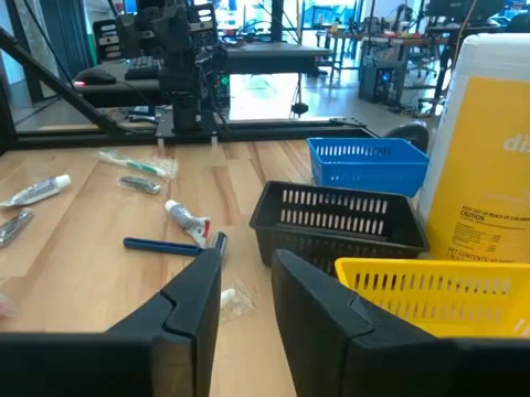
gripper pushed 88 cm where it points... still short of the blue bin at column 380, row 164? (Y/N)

N

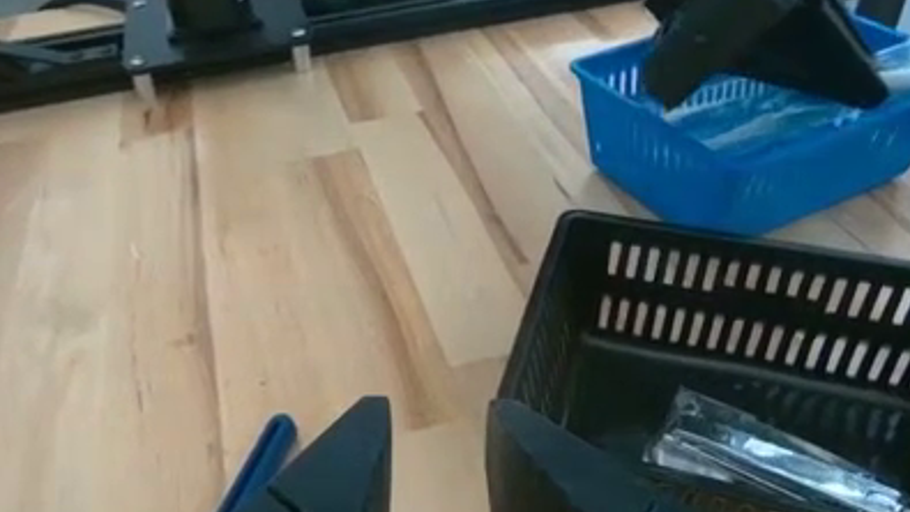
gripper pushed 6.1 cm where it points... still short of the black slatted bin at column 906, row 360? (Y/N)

Y

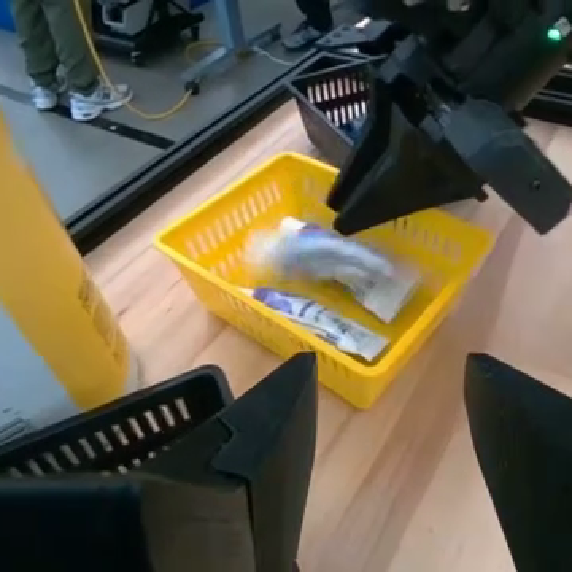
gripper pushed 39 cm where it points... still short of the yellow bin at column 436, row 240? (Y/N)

N

